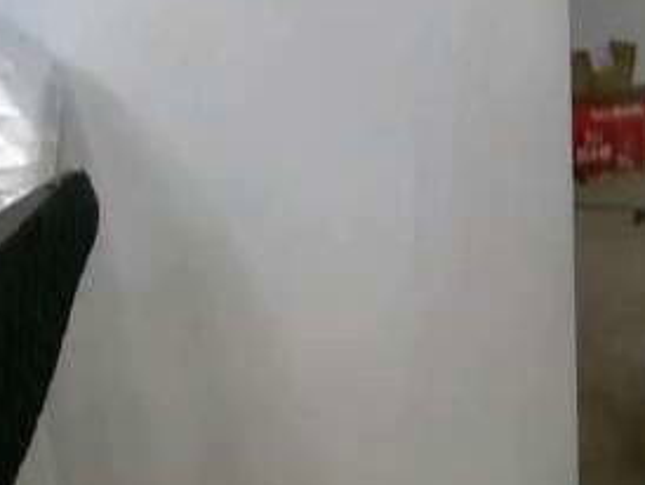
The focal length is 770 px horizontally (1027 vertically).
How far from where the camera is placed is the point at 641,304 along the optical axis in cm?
147.2

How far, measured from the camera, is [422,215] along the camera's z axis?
58.0cm

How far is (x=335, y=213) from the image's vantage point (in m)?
0.573

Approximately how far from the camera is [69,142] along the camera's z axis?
0.546 m

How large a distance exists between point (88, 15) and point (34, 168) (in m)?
0.108

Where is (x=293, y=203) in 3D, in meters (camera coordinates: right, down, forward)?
(-0.022, -0.022, 0.569)

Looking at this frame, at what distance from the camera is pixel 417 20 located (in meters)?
0.554

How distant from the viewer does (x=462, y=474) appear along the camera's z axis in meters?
0.620

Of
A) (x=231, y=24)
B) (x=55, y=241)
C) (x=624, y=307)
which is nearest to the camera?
(x=55, y=241)

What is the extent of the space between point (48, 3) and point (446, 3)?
28.3cm

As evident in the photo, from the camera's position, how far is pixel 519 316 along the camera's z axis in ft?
1.974

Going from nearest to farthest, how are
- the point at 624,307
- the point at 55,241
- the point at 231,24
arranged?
the point at 55,241 < the point at 231,24 < the point at 624,307

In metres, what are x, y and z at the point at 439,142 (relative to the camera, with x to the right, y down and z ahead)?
(0.087, -0.056, 0.572)

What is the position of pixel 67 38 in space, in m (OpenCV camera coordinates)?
(-0.180, -0.107, 0.534)

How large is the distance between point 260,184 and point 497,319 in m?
0.202

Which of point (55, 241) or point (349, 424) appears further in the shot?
point (349, 424)

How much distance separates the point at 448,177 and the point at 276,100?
0.137m

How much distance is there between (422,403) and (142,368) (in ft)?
0.711

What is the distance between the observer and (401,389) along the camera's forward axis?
1.978 ft

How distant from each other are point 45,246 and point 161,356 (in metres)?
0.485

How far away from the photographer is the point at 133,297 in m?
0.570

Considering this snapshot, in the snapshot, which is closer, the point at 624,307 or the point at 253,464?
the point at 253,464

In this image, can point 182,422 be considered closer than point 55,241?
No
